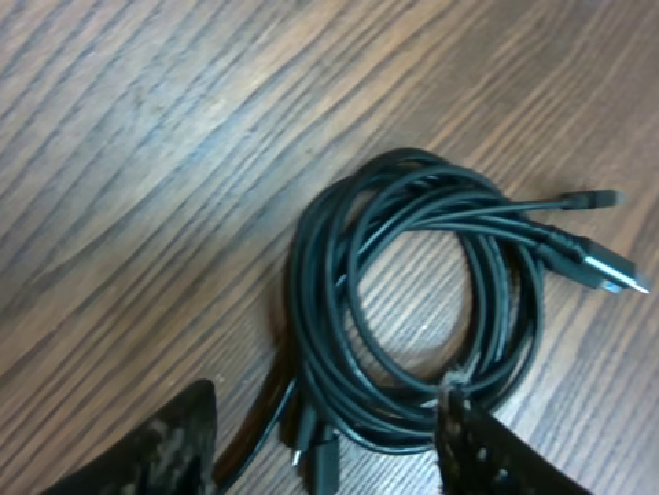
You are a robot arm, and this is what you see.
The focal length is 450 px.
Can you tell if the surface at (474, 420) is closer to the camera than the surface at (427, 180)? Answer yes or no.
yes
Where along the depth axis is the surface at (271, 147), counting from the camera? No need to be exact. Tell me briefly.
16 centimetres, roughly.
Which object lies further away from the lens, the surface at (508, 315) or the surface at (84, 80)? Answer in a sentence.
The surface at (508, 315) is the more distant one.
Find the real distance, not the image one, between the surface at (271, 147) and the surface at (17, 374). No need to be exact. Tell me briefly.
Best guess: 11 centimetres.
